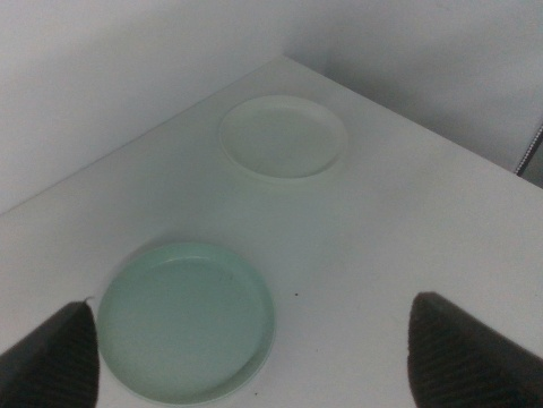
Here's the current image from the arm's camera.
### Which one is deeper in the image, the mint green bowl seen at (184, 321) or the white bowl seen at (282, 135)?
The white bowl.

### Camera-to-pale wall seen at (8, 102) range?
56.3 cm.

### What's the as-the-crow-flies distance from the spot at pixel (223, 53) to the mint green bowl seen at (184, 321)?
44.4 cm.

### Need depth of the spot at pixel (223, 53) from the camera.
81.2 cm.

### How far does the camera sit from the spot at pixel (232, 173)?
72.6 cm.

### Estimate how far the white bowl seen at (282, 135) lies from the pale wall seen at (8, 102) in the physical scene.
37.9 cm.

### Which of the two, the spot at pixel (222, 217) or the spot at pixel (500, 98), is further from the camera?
The spot at pixel (500, 98).

